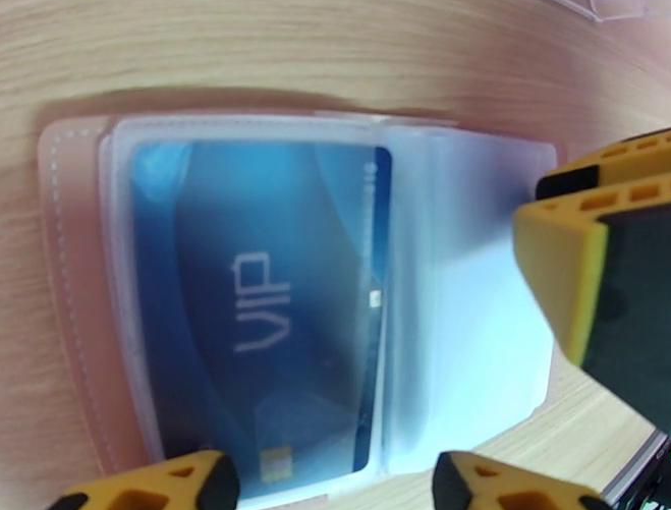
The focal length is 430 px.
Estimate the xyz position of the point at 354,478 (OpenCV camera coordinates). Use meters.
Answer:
(0.006, 0.063, 0.110)

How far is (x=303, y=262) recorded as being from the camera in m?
0.088

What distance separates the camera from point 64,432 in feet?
0.253

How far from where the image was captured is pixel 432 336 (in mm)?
111

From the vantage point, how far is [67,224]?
75mm

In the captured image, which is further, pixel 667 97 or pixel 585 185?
pixel 667 97

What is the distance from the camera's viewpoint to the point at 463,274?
11.3cm

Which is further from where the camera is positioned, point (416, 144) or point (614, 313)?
point (416, 144)

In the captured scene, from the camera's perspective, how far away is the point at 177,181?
0.242 ft

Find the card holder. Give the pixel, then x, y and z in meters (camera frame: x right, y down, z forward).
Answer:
[68,277], at (-0.055, 0.005, 0.076)

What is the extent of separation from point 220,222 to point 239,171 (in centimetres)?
1.0

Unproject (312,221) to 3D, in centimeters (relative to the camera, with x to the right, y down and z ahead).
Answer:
(-0.5, -0.7, 8.7)

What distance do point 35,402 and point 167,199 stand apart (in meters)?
0.057

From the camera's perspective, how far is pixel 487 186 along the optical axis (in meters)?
0.114

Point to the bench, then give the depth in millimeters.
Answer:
(221, 23), 83 millimeters

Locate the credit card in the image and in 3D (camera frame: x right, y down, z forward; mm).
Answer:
(262, 277), at (-14, 4, 84)

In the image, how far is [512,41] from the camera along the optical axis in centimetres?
12.4

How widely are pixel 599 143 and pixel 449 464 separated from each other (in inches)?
5.88

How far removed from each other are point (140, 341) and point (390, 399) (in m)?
0.067

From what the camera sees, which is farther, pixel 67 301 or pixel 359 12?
pixel 359 12
